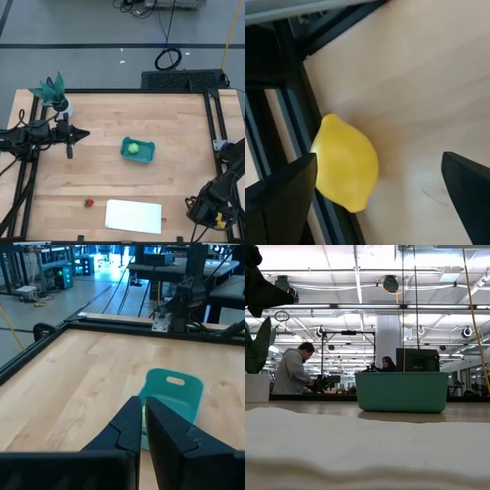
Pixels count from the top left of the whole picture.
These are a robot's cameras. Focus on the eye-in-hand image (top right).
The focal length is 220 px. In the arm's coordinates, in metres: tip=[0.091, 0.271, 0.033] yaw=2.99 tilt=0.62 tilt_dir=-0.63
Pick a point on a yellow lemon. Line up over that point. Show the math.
Yellow lemon: pixel (342, 172)
Spot straight below the gripper: (407, 147)
Gap right in the picture ≈ -0.028 m
Gap up in the picture ≈ -0.012 m
Picture right, in the arm's axes = (cos(yaw), sin(yaw)) = (cos(2.99), sin(2.99)) = (-0.989, 0.151)
Picture up, in the arm's axes = (-sin(yaw), cos(yaw)) = (-0.151, -0.989)
Move = gap right × picture right + gap up × picture up = -0.028 × (-0.989, 0.151) + (-0.012) × (-0.151, -0.989) = (0.030, 0.008) m
Target = tip + move = (0.091, 0.271) + (0.030, 0.008) = (0.121, 0.279) m
Length of the move = √(0.030² + 0.008²) = 0.031 m
Lined up before moving (within 0.02 m)? 0.031 ≥ 0.02, so no
